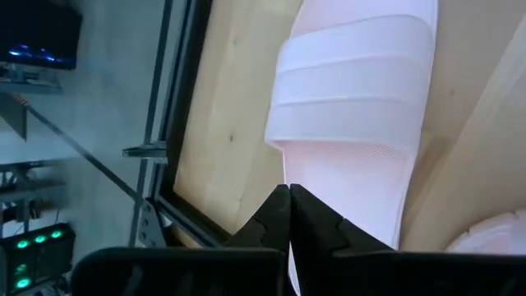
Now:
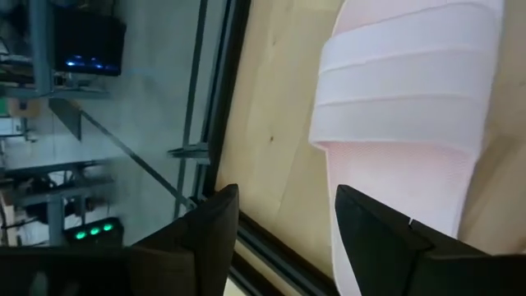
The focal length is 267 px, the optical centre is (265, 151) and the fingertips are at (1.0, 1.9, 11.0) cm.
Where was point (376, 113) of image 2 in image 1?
[326, 113]
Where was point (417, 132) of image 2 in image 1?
[361, 132]
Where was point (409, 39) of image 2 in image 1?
[355, 45]
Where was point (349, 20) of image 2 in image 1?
[305, 25]
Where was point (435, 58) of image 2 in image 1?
[377, 64]
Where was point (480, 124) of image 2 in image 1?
[417, 126]
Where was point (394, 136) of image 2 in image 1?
[341, 135]
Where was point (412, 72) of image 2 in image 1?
[358, 76]
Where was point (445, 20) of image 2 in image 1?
[386, 29]
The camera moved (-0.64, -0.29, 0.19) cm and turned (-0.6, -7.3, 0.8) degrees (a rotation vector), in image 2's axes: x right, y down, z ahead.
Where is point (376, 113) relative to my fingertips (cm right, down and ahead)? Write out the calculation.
Same point in image 1: (326, 113)
Lens distortion: small
Without the rotation = (326, 113) rotated by (0.6, 7.3, -0.8) degrees = (363, 107)
Disparity in x = 363 - 376 = -13 px
Pixels from centre = 363 - 265 = 98 px
Depth = (focal length · move right - pixels from centre · move ahead) / disparity = (267 · (-0.64) - 98 · 0.19) / (-13) = (-170.88 - 18.62) / (-13) = -189.5 / (-13) = 14.6 cm
Right of the camera = (x - centre x) · depth / focal length = (376 - 265) · 14.6 / 267 = 6.1 cm
Down from the camera = (y - centre y) · depth / focal length = (113 - 151) · 14.6 / 267 = -2.1 cm
From the fingertips = (right, down, depth) - fingertips = (6.1, -2.1, 14.6) - (1.0, 1.9, 11.0) = (5.1, -4.0, 3.6) cm
Is that point where the fingertips would close? no
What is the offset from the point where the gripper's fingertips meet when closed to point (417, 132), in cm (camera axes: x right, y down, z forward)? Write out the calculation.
Same point in image 1: (361, 132)
Lens distortion: small
Without the rotation = (361, 132) rotated by (0.6, 7.3, -0.8) degrees = (401, 126)
Disparity in x = 401 - 417 = -16 px
Pixels from centre = 401 - 265 = 136 px
Depth = (focal length · move right - pixels from centre · move ahead) / disparity = (267 · (-0.64) - 136 · 0.19) / (-16) = (-170.88 - 25.84) / (-16) = -196.72 / (-16) = 12.3 cm
Right of the camera = (x - centre x) · depth / focal length = (417 - 265) · 12.3 / 267 = 7.0 cm
Down from the camera = (y - centre y) · depth / focal length = (132 - 151) · 12.3 / 267 = -0.9 cm
From the fingertips = (right, down, depth) - fingertips = (7.0, -0.9, 12.3) - (1.0, 1.9, 11.0) = (6.0, -2.8, 1.3) cm
Is that point where the fingertips would close? no
